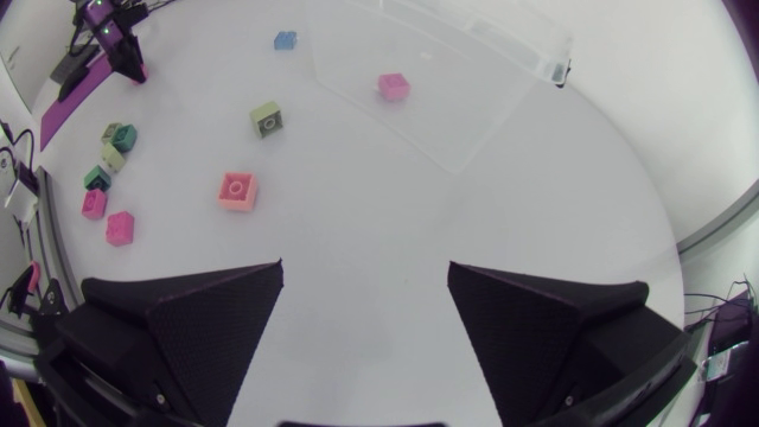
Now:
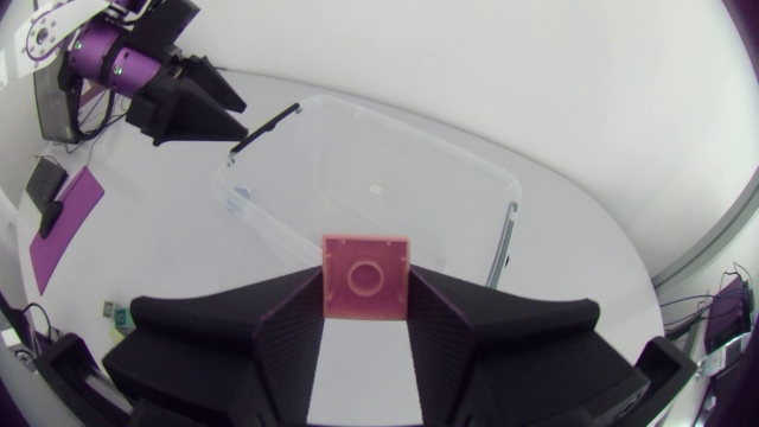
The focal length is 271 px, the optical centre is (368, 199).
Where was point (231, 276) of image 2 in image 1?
[262, 94]
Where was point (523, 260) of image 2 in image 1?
[566, 152]
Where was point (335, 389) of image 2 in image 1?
[357, 215]
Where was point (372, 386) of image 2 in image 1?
[405, 220]
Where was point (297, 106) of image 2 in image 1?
out of view
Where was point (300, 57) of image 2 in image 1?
out of view
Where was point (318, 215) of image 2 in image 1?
[366, 60]
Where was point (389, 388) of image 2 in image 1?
[425, 227]
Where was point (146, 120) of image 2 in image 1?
out of view
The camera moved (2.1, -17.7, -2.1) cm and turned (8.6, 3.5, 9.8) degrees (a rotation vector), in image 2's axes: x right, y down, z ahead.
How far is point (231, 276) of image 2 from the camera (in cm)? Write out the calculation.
Same point in image 1: (262, 94)
Lens distortion: too large to triangulate
Estimated depth ≈ 34.9 cm
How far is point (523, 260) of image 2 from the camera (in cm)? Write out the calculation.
Same point in image 1: (566, 152)
Lens distortion: too large to triangulate
Estimated depth ≈ 39.9 cm
